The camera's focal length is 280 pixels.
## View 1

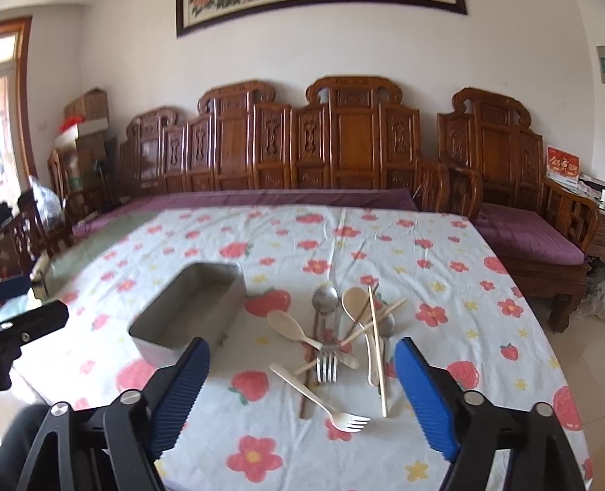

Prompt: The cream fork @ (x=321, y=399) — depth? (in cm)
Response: Roughly 28.5 centimetres.

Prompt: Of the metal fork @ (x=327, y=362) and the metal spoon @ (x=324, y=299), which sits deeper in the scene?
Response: The metal spoon.

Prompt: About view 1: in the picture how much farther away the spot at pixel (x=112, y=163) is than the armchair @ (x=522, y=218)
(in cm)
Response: Roughly 65.4 centimetres.

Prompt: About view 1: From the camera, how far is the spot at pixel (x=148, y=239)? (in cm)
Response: Roughly 74.9 centimetres.

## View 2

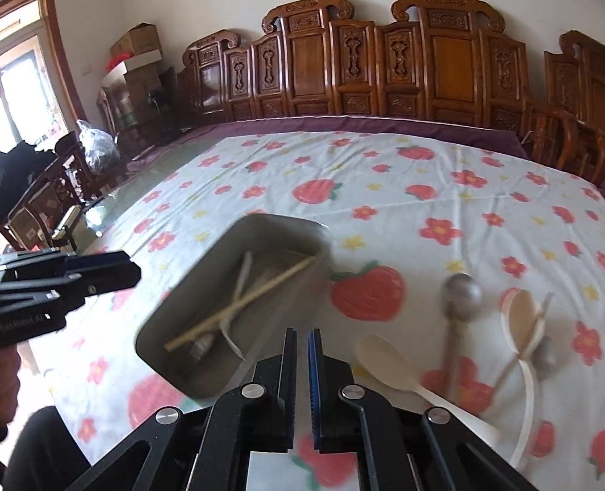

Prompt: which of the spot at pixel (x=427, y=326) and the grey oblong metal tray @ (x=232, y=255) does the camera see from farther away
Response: The grey oblong metal tray @ (x=232, y=255).

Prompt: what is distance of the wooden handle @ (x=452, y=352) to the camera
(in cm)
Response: Roughly 20.4 centimetres.

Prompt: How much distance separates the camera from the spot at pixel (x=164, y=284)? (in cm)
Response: Roughly 34.1 centimetres.

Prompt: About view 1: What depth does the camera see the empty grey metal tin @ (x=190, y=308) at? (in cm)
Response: Roughly 44.7 centimetres.

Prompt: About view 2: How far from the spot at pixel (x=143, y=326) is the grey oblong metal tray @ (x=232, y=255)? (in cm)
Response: Roughly 13.8 centimetres.

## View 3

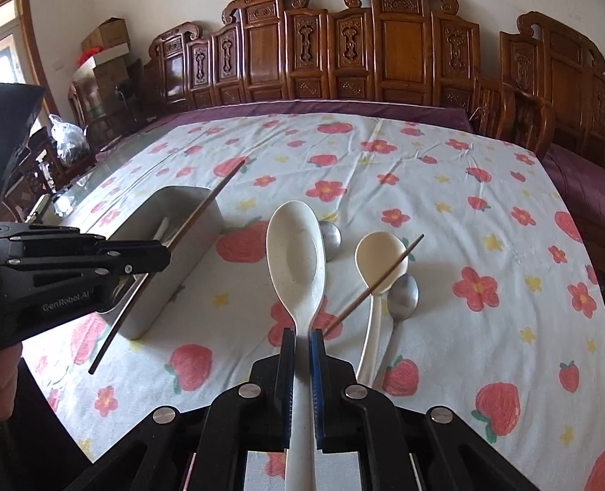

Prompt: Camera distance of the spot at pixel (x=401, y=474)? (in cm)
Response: Roughly 4.1 centimetres.

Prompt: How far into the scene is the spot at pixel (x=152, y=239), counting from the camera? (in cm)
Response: Roughly 37.1 centimetres.

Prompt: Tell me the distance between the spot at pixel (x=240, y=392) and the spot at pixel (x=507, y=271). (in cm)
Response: Roughly 30.9 centimetres.

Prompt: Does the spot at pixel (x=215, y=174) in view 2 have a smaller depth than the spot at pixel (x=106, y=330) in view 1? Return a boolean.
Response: False

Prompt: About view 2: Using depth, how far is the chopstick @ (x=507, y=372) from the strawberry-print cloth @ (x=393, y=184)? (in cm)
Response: Roughly 33.4 centimetres.

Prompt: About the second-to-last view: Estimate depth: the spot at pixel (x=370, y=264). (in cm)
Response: Roughly 30.3 centimetres.

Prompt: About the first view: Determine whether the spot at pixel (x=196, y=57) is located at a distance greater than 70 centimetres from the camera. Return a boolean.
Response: True

